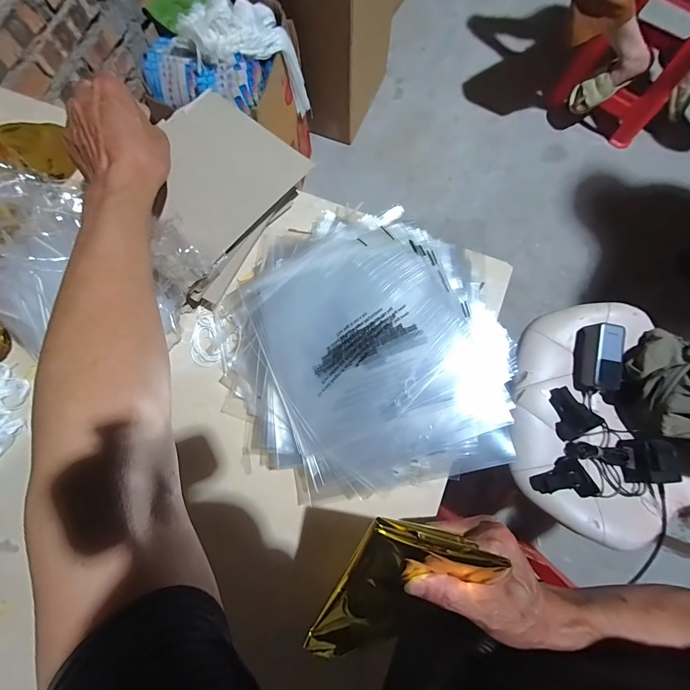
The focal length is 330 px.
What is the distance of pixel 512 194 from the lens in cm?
134.1

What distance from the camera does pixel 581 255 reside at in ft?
4.071

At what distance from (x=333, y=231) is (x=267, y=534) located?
336mm

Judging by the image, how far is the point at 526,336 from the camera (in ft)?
2.417

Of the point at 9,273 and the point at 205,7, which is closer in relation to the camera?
the point at 9,273

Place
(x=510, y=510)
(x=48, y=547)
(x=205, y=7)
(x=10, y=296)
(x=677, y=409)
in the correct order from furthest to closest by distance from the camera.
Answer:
(x=510, y=510), (x=205, y=7), (x=677, y=409), (x=10, y=296), (x=48, y=547)

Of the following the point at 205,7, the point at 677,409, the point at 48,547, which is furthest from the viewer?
the point at 205,7

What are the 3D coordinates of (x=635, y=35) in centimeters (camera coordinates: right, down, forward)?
(92.3, -98.4, 106.0)

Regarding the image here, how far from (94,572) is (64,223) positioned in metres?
0.273

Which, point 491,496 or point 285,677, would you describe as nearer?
point 285,677

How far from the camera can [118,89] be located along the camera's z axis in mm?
287

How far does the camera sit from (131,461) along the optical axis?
19.5 cm

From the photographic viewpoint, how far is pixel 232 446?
352mm

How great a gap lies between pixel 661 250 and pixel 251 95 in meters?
1.382

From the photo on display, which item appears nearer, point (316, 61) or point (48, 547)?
point (48, 547)

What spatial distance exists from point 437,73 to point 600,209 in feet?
3.003

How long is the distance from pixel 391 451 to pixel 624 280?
4.367ft

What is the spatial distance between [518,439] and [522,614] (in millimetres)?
482

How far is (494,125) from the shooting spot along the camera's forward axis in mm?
1365

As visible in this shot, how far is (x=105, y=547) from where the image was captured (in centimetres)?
16.8

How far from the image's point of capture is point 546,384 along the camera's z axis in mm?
697

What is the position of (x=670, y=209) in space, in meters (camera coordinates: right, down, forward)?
(1.157, -0.482, 1.184)

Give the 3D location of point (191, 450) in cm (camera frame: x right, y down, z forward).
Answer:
(-15.9, 10.9, 34.5)
